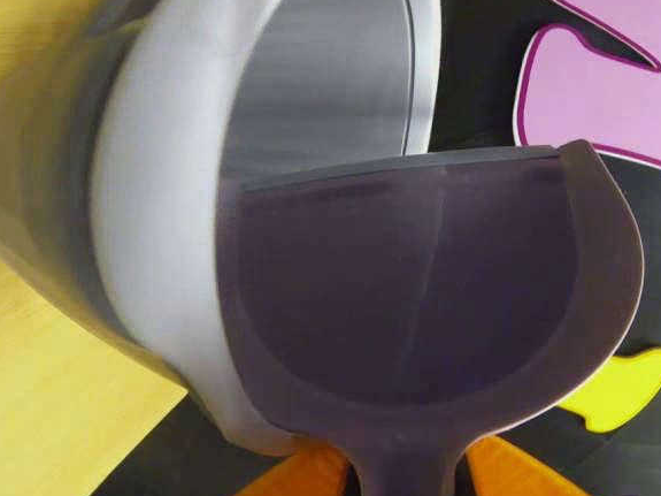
Q: I want to know how far the spot at (341, 443) is from the camera. Give it in m.
A: 0.104
Q: Can you tell how far the spot at (615, 161) is from the camera? Give it in m.
A: 0.258
Q: What is the direct line distance between the spot at (506, 18) and the spot at (615, 161)? Give it in m.
A: 0.194
Q: Is it more than 0.7 meters from the camera to the spot at (612, 381)?
A: nope
Q: how far away is the spot at (506, 18) from the camera in this shot
Give it in m.
A: 0.267
